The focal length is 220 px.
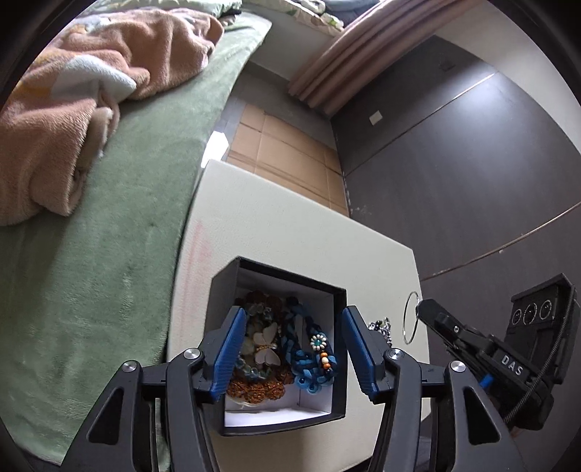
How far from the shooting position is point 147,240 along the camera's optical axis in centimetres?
15.9

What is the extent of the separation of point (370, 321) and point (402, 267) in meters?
0.161

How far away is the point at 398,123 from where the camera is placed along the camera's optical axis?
3.154 ft

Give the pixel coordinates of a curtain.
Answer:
(356, 55)

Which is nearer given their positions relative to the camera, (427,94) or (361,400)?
(361,400)

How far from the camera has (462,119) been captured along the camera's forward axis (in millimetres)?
639

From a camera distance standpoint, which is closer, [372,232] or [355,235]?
[355,235]

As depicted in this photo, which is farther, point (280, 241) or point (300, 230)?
point (300, 230)

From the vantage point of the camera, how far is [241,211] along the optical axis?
0.226m

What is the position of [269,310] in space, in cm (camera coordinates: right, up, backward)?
(-1.8, -4.6, -17.5)

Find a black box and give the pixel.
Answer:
(340, 349)

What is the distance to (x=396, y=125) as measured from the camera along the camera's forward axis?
976 millimetres

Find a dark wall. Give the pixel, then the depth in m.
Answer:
(454, 182), 0.674 m

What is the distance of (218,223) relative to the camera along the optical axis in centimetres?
20.5

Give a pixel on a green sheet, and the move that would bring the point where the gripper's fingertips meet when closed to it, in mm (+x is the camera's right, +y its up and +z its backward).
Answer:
(127, 236), offset (-135, 48, -17)

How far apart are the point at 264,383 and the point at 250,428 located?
5.3 centimetres

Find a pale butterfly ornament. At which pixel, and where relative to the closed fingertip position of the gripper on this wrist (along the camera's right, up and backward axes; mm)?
[267, 349], offset (-20, -42, -37)

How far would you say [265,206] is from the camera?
0.248 m

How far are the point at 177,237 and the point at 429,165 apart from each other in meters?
0.990

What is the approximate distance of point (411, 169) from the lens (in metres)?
0.864

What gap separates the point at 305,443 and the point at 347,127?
162.7 cm

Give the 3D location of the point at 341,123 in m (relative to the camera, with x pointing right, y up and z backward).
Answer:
(0.360, 0.940, -1.414)

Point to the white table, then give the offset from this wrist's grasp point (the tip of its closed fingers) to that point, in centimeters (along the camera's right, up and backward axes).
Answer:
(291, 225), offset (-0.1, 6.6, -13.0)
